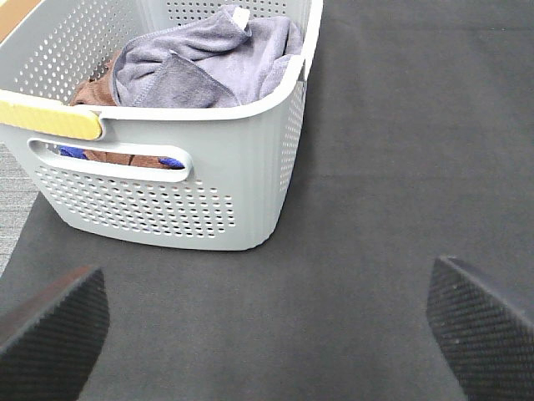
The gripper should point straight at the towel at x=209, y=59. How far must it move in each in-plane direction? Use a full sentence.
The lateral and vertical move bringing the gripper in line with the towel at x=209, y=59 is 0.063 metres to the left and 0.033 metres up.
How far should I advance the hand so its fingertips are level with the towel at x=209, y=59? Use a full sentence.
In the gripper's forward direction, the gap from the tips to the towel at x=209, y=59 measures 0.425 metres.
